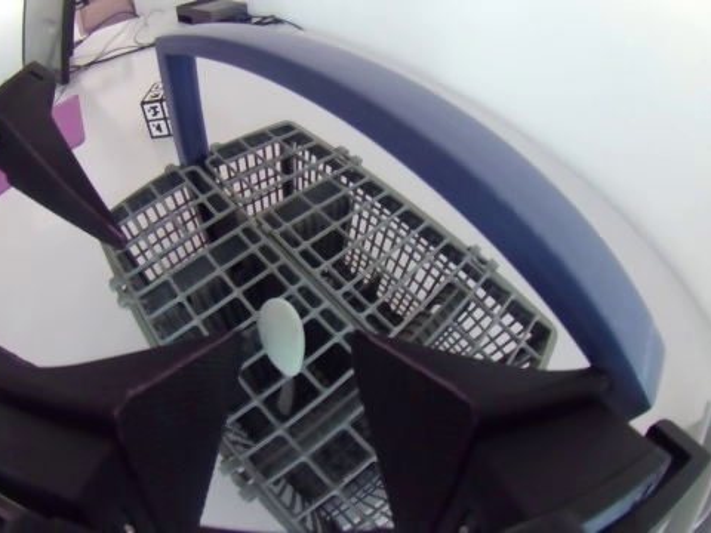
Query: From where the camera is, is the spot at (374, 113) the more distant one compared to the spot at (123, 311)? Write 1 for yes and 0 for no.
Result: 0
Query: Is the spot at (45, 92) nearer to the camera than the spot at (459, 99), or the other way round?
Result: The spot at (45, 92).
Query: Quick one: depth of the spot at (208, 172)? A rough figure will do.
Result: About 0.18 meters.
Query: How far apart are the spot at (45, 92) and the spot at (507, 59) in real space, point to point? A rough figure will do.
Result: About 0.58 meters.
Query: Which is the more faraway one, the spot at (507, 59) or the spot at (579, 285)?
Result: The spot at (507, 59).
